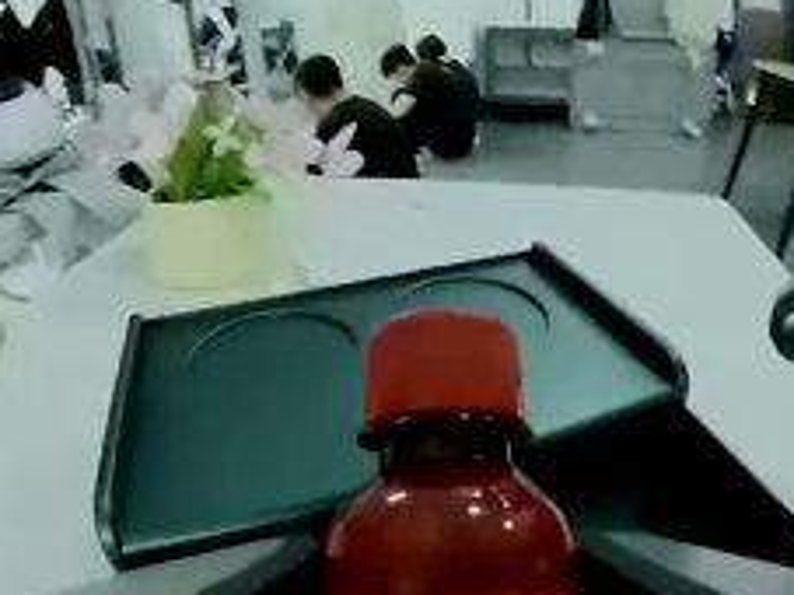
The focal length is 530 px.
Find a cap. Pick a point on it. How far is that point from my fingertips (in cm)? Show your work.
Where the fingertips would meet: pixel (475, 515), depth: about 11.0 cm
Cap: pixel (431, 362), depth: about 8.8 cm
Forward = object depth - fingertip depth = 8.8 - 11.0 = -2.2 cm
Right of the fingertips: about -0.9 cm
Down from the fingertips: about -3.8 cm
Distance = sqrt(forward^2 + right^2 + down^2) = sqrt((-2.2)^2 + (-0.9)^2 + (-3.8)^2) = 4.5 cm
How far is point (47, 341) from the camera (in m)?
0.37
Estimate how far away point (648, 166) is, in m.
3.21
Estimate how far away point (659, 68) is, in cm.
370.7
